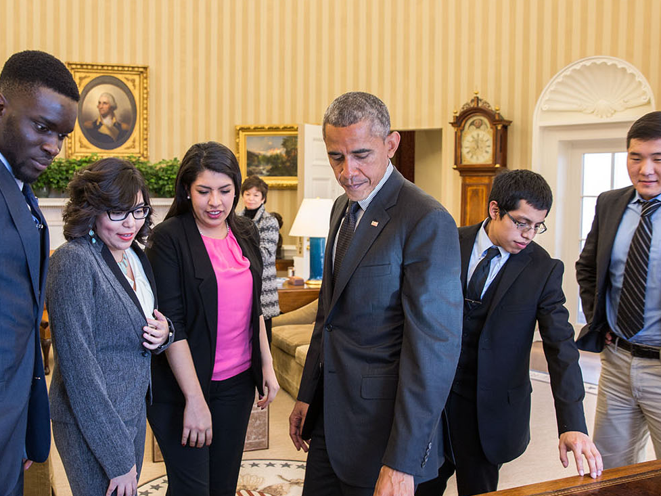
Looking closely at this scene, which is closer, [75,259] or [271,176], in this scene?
[75,259]

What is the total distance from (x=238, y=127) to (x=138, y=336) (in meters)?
7.82

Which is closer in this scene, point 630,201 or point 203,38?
point 630,201

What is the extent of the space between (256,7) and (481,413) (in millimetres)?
8252

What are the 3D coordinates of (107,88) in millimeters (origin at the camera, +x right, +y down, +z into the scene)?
(-3108, -2229, 9276)

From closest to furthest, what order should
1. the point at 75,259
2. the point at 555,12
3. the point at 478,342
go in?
1. the point at 75,259
2. the point at 478,342
3. the point at 555,12

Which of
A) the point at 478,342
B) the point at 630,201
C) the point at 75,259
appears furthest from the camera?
the point at 630,201

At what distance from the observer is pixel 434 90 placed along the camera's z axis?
861 cm

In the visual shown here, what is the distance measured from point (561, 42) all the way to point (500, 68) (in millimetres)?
773

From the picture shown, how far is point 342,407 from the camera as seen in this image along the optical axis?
2045 mm

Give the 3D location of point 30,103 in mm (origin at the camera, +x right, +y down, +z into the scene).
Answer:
(-739, -355, 1632)

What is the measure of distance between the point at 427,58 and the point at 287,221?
3.02 meters

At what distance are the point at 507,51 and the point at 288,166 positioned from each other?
3.38 meters

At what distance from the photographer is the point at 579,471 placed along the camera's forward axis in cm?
203

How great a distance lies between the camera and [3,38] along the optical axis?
871 centimetres

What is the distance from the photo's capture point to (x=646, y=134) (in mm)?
2686

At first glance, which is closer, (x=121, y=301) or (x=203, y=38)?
(x=121, y=301)

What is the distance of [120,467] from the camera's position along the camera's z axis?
201 centimetres

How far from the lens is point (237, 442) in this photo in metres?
2.59

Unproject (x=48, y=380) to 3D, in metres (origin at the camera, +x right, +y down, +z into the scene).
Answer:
(-2.43, 1.14, 5.75)

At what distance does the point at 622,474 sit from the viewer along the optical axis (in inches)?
78.2

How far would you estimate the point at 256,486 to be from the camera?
3.95 m

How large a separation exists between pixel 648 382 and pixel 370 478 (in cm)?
135
